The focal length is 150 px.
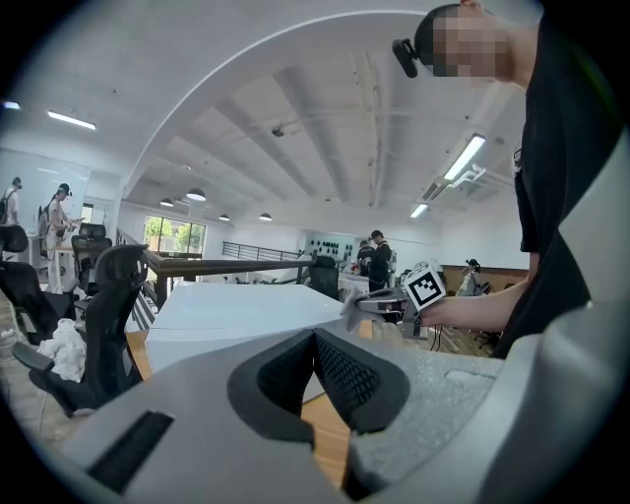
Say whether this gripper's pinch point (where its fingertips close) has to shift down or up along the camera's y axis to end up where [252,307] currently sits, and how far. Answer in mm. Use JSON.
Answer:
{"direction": "down", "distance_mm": 71}

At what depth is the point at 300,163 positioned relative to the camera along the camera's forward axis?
3725 mm

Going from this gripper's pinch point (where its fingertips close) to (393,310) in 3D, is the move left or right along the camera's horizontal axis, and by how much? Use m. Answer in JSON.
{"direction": "right", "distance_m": 0.169}

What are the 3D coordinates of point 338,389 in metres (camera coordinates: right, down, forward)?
(0.014, 0.082, 0.072)

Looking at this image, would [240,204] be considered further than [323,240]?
Yes

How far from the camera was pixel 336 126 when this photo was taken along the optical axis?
2.251 m

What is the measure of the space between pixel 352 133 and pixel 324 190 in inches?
104.11

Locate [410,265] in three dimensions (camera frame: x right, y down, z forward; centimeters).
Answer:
(311.4, 35.5, 433.0)

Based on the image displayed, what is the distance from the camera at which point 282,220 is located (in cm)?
548.5

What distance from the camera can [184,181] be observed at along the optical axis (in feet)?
12.795

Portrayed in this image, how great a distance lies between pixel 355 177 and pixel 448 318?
4.506 meters

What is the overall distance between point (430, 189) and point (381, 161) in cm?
123.5

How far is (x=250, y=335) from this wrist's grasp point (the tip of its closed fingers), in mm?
166

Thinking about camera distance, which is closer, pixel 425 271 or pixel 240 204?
pixel 425 271

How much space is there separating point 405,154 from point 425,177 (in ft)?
3.434

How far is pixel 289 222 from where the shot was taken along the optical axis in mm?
5408

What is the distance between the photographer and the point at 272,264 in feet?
4.353

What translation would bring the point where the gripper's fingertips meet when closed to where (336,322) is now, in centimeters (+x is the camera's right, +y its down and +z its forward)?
(4.3, 10.5, 21.8)

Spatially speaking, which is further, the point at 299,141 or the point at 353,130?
the point at 299,141

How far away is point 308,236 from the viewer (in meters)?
5.295

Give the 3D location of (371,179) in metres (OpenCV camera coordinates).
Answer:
(1.575, -2.056, 3.719)

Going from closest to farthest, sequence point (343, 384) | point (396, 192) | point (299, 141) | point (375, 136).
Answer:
point (343, 384) < point (375, 136) < point (299, 141) < point (396, 192)

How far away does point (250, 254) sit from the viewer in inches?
223.14

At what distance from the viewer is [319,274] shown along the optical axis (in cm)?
212.0

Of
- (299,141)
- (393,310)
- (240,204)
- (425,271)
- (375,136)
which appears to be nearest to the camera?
(425,271)

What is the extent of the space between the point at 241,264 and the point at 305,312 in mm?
817

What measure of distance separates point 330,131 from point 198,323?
11.268ft
